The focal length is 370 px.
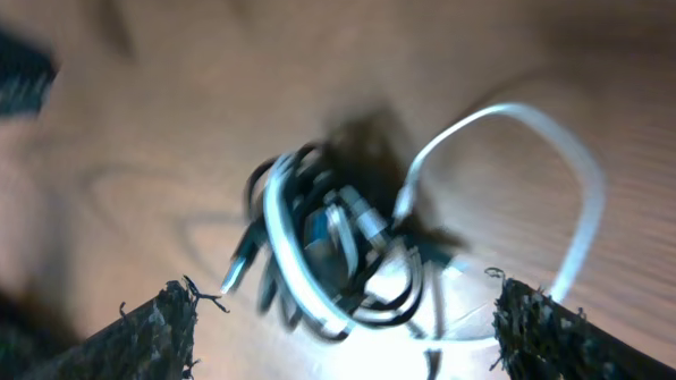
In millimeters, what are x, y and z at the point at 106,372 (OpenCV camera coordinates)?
(-40, 32, 64)

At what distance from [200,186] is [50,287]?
222 millimetres

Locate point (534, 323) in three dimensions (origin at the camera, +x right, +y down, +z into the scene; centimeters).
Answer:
(4.2, 2.9, 7.9)

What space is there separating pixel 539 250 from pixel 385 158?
0.099 m

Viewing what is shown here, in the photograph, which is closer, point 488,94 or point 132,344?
point 132,344

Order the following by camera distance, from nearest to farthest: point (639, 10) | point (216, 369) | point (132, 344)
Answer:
1. point (132, 344)
2. point (639, 10)
3. point (216, 369)

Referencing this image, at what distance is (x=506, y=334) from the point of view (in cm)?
9.3

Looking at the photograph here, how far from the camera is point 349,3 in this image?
220mm

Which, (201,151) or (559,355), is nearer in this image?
(559,355)

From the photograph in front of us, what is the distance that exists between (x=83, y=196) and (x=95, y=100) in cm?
8.8

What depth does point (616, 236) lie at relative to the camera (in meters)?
0.185

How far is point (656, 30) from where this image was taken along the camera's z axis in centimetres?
17.0

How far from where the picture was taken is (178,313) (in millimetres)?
90

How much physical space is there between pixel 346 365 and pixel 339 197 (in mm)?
118

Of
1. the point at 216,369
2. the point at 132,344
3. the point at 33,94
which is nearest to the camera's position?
the point at 132,344

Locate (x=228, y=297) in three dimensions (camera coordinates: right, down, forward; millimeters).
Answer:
(-83, 82, 280)

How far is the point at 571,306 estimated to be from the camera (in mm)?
197

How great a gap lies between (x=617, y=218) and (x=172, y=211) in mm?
291

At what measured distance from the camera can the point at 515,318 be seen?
0.289 feet

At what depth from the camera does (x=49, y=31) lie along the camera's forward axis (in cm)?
31.8

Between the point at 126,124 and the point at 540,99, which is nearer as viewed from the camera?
the point at 540,99

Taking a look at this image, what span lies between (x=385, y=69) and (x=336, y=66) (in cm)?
3.1

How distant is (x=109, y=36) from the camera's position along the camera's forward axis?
294 millimetres
